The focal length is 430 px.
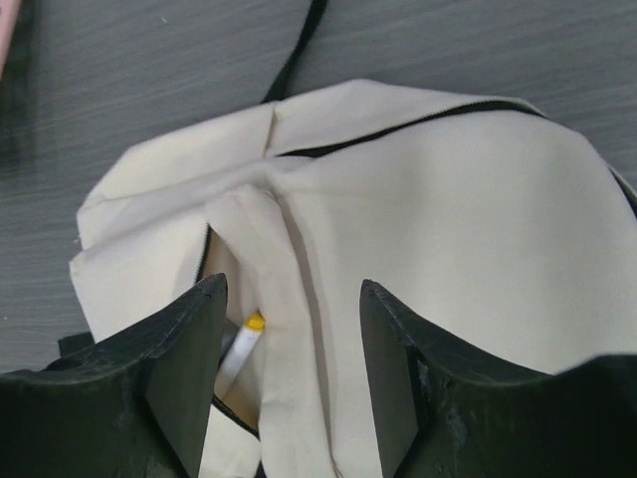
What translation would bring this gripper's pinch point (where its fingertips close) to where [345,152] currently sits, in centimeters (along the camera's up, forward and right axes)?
(6.4, 8.5, 2.5)

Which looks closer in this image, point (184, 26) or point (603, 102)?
point (603, 102)

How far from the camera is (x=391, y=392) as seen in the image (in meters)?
0.101

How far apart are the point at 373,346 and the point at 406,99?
0.158 meters

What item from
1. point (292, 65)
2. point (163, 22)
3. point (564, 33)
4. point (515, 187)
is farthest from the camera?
point (163, 22)

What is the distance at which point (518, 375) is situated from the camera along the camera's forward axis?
7.0cm

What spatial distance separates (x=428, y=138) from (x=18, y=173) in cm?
44.8

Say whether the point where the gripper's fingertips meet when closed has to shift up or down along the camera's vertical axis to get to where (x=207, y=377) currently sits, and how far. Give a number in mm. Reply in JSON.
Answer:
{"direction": "down", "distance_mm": 22}

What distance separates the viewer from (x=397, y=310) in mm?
113

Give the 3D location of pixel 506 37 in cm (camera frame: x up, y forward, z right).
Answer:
(13.2, 28.5, 12.2)

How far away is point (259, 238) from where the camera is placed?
0.246m

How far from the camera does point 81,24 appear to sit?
406mm

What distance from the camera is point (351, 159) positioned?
23.1cm

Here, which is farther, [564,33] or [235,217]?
[564,33]

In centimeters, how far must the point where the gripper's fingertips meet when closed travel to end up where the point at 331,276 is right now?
9.9

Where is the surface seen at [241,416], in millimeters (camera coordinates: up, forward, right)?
(-111, 265, -48)

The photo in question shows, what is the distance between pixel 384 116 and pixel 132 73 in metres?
0.270

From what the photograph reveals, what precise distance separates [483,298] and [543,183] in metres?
0.060

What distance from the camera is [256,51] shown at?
0.345 m

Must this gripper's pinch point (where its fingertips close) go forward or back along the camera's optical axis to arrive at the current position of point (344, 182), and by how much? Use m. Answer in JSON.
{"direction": "forward", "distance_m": 0.084}

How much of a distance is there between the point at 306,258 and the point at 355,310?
4.1 centimetres

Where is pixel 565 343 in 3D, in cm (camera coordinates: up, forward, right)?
(-4.6, 19.5, 11.0)

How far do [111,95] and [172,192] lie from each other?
0.164 metres

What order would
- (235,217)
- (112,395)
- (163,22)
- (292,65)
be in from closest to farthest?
(112,395)
(235,217)
(292,65)
(163,22)

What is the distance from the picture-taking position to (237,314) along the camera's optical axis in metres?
0.274

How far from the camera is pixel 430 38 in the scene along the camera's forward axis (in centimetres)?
30.0

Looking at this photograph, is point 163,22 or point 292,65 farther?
point 163,22
